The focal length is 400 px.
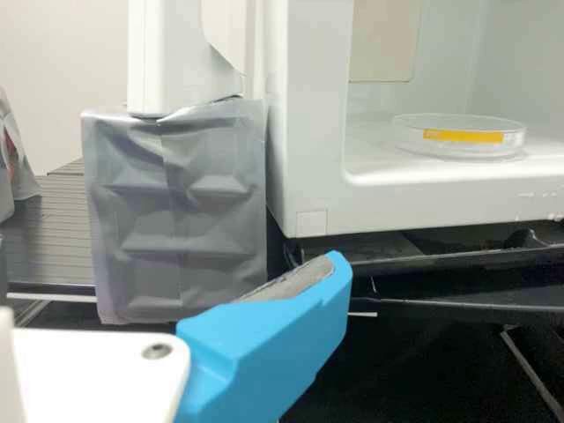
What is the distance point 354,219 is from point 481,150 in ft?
0.35

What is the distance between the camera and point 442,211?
0.26 metres

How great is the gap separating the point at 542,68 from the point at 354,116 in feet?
0.65

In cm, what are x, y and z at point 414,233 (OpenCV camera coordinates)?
(9.3, 1.6, 28.0)

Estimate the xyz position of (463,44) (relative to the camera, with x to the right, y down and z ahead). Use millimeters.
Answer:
(217, -199, 478)

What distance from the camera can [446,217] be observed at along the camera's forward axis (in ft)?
0.86

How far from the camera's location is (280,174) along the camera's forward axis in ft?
0.81

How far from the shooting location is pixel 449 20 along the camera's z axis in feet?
1.53

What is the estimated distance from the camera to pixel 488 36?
1.563 feet

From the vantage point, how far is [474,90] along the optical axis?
1.649 feet

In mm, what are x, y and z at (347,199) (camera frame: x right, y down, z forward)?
(42, -7, 251)

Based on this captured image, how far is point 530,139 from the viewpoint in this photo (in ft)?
1.20

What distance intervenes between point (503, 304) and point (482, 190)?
0.239ft

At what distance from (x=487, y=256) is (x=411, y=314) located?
0.06m

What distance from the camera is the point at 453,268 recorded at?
0.861 ft

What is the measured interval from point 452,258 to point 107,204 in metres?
0.21

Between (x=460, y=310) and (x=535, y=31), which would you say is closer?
(x=460, y=310)

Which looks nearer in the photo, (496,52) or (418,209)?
(418,209)

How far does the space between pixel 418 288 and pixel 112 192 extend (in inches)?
7.70

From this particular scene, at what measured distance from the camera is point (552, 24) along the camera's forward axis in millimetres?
399

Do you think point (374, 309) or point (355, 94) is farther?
point (355, 94)
